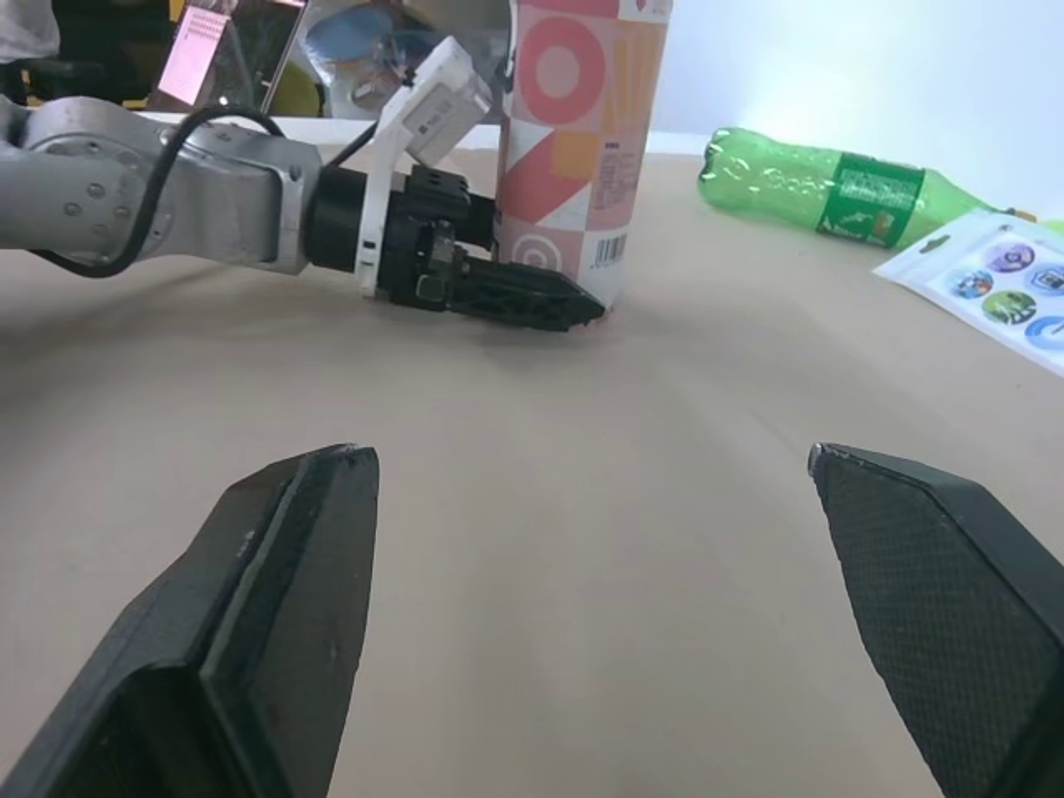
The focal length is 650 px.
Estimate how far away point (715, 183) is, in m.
0.512
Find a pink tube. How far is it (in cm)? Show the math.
Location: (577, 107)
Endpoints: (503, 144), (642, 154)
Size in the image = √((642 - 503)² + (154 - 144)²) = 139 px
True size ≈ 6.0 cm
Distance = focal length · true size / size in the image = 650 · 6.0 / 139 = 28.1 cm
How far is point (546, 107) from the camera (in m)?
0.261
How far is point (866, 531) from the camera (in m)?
0.087
